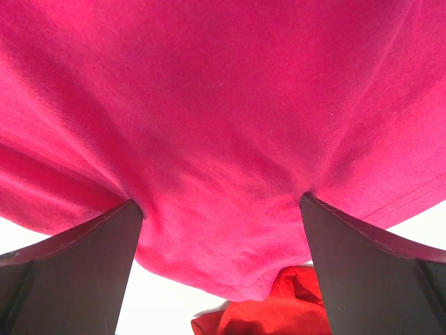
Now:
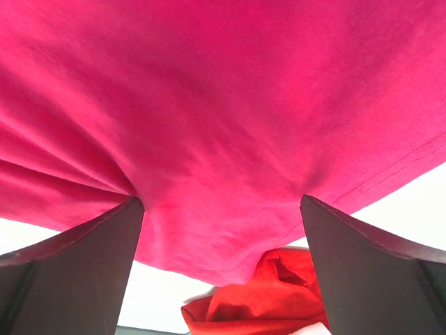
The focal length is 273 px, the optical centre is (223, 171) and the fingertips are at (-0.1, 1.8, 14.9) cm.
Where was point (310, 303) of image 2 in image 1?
[324, 322]
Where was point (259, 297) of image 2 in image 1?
[273, 314]
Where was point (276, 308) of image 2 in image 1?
[289, 326]
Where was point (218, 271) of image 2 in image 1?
[235, 286]
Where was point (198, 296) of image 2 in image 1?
[209, 310]
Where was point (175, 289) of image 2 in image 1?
[188, 303]
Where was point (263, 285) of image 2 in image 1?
[278, 301]
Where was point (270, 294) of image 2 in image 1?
[284, 311]
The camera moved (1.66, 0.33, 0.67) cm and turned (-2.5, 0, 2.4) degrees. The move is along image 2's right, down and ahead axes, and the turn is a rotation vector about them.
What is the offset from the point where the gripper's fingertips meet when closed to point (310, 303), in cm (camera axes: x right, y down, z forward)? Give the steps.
Match in image 1: (324, 322)
Lens distortion: small
With the camera's turn undone = (324, 322) rotated by (2.5, 0, -2.4) degrees = (328, 303)
Disparity in x = 328 - 310 = 18 px
Pixels from centre = 328 - 223 = 105 px
Depth = (focal length * move right - pixels from centre * move ahead) / disparity = (273 * 1.66 - 105 * 0.67) / 18 = (453.18 - 70.35) / 18 = 382.83 / 18 = 21.3 cm
Right of the camera = (x - centre x) * depth / focal length = (310 - 223) * 21.3 / 273 = 6.8 cm
Down from the camera = (y - centre y) * depth / focal length = (303 - 171) * 21.3 / 273 = 10.3 cm
From the fingertips = (right, down, depth) - fingertips = (6.8, 10.3, 21.3) - (-0.1, 1.8, 14.9) = (6.9, 8.5, 6.4) cm
Is that point where the fingertips would close? no
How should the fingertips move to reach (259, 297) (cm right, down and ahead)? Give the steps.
Match in image 1: (273, 314)
Lens distortion: small
With the camera's turn undone = (273, 314) rotated by (2.5, 0, -2.4) degrees = (278, 297)
Disparity in x = 278 - 259 = 19 px
Pixels from centre = 278 - 223 = 55 px
Depth = (focal length * move right - pixels from centre * move ahead) / disparity = (273 * 1.66 - 55 * 0.67) / 19 = (453.18 - 36.85) / 19 = 416.33 / 19 = 21.9 cm
Right of the camera = (x - centre x) * depth / focal length = (259 - 223) * 21.9 / 273 = 2.9 cm
Down from the camera = (y - centre y) * depth / focal length = (297 - 171) * 21.9 / 273 = 10.1 cm
From the fingertips = (right, down, depth) - fingertips = (2.9, 10.1, 21.9) - (-0.1, 1.8, 14.9) = (3.0, 8.3, 7.0) cm
Is that point where the fingertips would close? no
